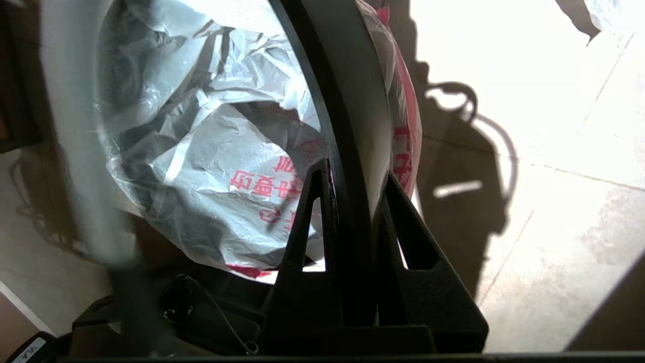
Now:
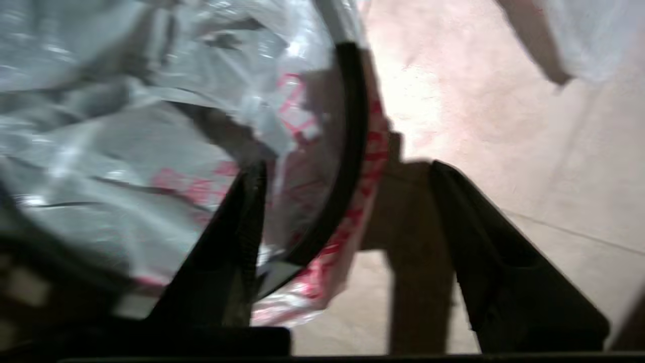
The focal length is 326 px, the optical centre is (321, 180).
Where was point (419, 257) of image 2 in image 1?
[447, 205]
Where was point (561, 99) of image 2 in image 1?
[590, 50]
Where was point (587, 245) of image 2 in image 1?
[610, 189]
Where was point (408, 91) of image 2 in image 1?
[435, 54]
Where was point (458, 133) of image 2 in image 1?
[484, 91]
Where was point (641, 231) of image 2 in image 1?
out of view
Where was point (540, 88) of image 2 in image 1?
[568, 41]
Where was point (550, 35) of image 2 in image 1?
out of view
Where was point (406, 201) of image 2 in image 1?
[434, 157]
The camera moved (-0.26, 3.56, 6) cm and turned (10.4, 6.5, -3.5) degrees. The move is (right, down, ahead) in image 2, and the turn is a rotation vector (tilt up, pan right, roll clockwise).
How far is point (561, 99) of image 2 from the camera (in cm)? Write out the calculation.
Same point in image 1: (590, 50)
Lens distortion: small
Without the rotation = (590, 50) rotated by (-10.4, -6.5, 3.5) degrees = (527, 135)
Parallax in y = 135 - 99 = 36 px
Pixels from centre = 135 - 180 = -45 px
Depth = (focal length * move down - pixels from centre * move ahead) / parallax = (326 * 3.56 - (-45) * 6) / 36 = (1160.56 - (-270)) / 36 = 1430.56 / 36 = 39.7 cm
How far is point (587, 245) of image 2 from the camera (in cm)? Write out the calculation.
Same point in image 1: (610, 189)
Lens distortion: too large to triangulate
Estimated depth ≈ 44.1 cm
